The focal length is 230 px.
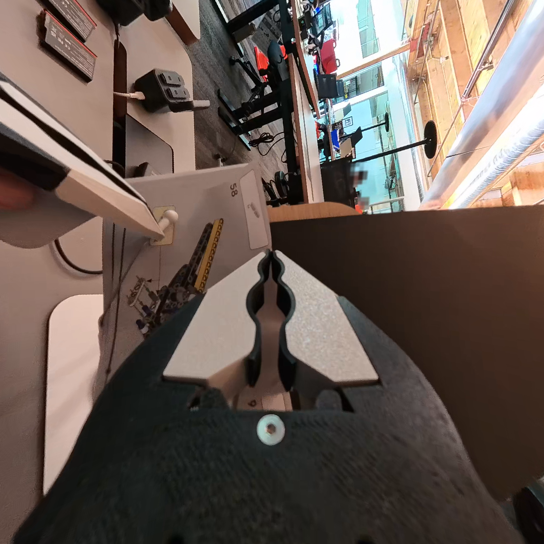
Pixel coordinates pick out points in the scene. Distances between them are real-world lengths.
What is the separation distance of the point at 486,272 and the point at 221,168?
10.85 inches

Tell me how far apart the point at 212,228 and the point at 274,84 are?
9.839 ft

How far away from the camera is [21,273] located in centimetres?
23.0

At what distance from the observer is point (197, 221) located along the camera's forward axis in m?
0.176

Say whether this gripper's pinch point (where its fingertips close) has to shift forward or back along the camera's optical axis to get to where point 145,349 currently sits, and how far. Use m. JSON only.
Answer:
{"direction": "back", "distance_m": 0.081}

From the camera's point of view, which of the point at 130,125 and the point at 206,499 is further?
the point at 130,125

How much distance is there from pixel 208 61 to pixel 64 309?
2.502 m

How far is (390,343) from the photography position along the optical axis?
0.075 meters

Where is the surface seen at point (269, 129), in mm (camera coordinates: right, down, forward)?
(-39, -2051, 3281)

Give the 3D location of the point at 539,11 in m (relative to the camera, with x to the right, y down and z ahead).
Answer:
(2.205, -2.151, 1.882)

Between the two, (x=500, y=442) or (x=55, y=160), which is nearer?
(x=55, y=160)

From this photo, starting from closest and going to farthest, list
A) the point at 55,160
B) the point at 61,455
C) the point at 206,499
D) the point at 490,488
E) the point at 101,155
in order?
the point at 206,499 < the point at 55,160 < the point at 490,488 < the point at 61,455 < the point at 101,155

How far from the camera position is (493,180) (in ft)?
10.054

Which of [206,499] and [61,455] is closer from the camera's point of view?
[206,499]

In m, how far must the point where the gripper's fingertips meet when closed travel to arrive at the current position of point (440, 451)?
0.122

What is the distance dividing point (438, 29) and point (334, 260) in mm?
7942

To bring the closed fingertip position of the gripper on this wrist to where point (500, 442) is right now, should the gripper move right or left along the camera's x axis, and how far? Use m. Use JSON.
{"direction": "right", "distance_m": 0.223}

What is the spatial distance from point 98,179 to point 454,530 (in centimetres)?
17.1

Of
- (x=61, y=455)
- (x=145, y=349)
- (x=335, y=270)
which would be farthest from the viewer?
(x=61, y=455)

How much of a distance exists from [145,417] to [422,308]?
0.229 m

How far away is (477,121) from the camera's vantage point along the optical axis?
2.944 metres

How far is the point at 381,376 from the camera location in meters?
0.065

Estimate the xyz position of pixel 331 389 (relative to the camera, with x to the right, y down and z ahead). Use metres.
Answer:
(0.016, 0.032, 0.063)

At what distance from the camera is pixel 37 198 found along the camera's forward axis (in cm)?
11.4

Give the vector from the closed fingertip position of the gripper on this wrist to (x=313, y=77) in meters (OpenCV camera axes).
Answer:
(0.391, -1.819, 1.996)

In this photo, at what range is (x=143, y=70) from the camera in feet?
1.341

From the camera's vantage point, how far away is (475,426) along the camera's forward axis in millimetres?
216
